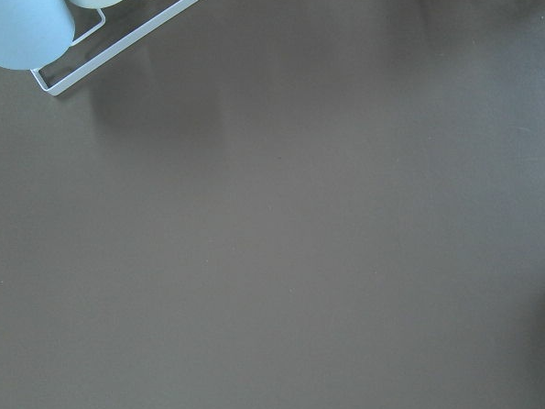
[request] Guess how far point x=238, y=145 is from the lens. Use centimetres.
[reply] 39.4 cm
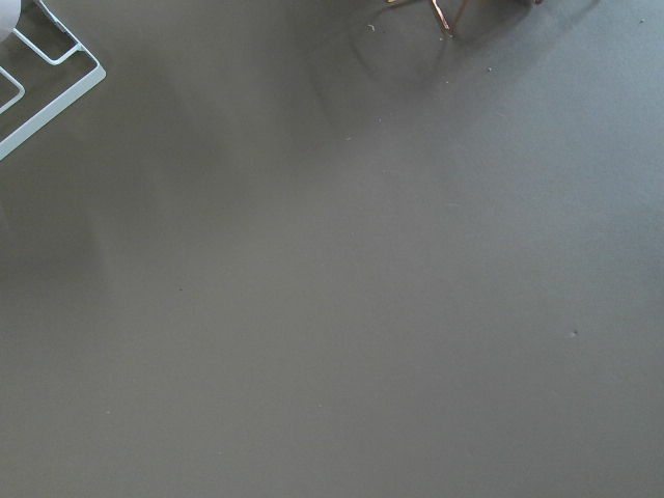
[request] Guess how far point x=626, y=445 is from the lens. Use centimetres.
[reply] 36.2 cm
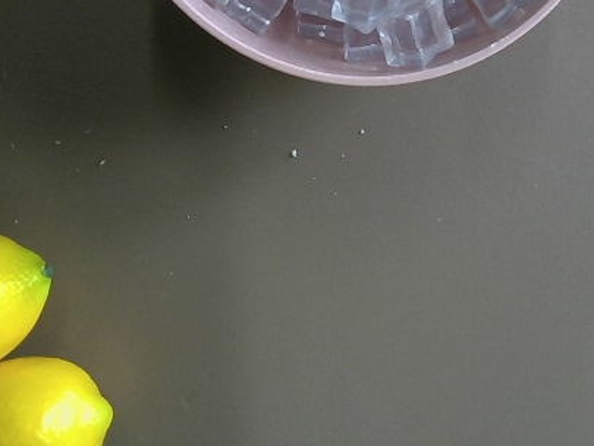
[request] Guess how far point x=330, y=151 is from the lens. Use centimetres.
[reply] 35.7 cm
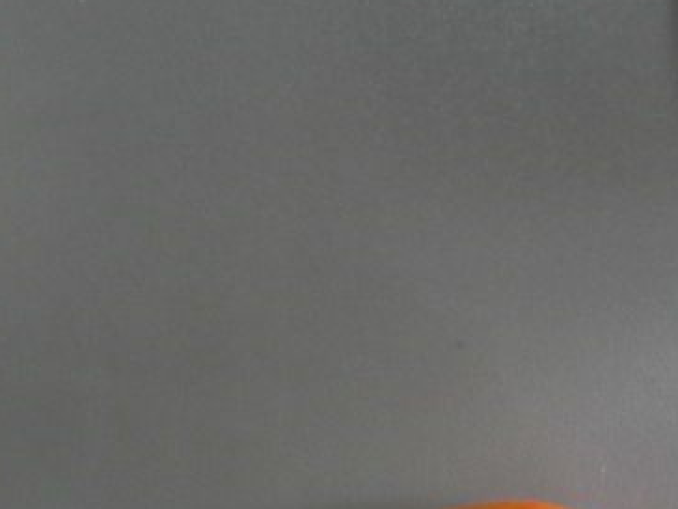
[request] Guess how far point x=336, y=461 is from the lens. Use centimetres.
[reply] 16.4 cm
